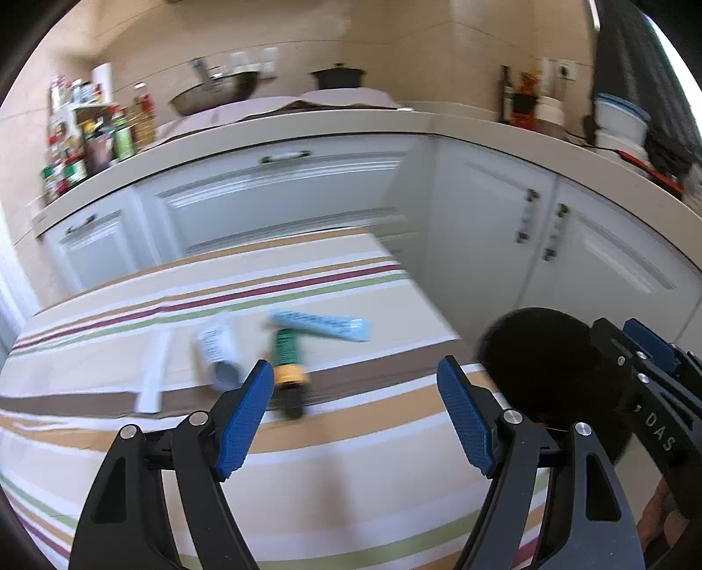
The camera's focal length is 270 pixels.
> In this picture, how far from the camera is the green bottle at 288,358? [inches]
7.2
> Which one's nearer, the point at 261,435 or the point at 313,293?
point at 261,435
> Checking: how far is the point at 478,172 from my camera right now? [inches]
21.4
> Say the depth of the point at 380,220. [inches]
29.9
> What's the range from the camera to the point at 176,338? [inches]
8.9
